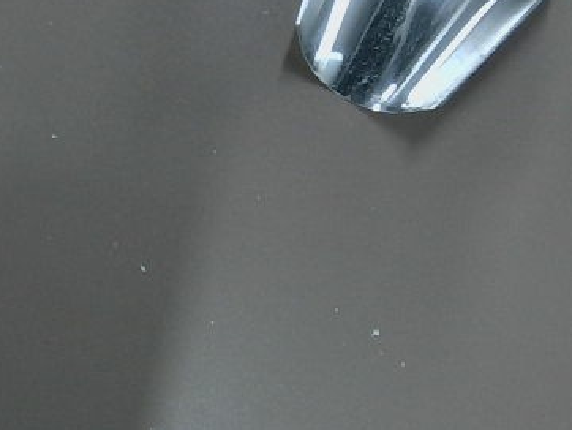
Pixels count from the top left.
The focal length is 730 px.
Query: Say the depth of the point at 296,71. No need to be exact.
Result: 312mm.
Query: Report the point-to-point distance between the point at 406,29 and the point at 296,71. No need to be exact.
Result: 50mm.
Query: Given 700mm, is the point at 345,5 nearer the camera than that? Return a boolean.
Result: True
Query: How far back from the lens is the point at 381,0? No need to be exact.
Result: 292mm.
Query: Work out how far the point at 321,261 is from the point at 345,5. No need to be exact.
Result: 108mm.
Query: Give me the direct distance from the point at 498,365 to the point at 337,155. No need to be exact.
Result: 113mm.
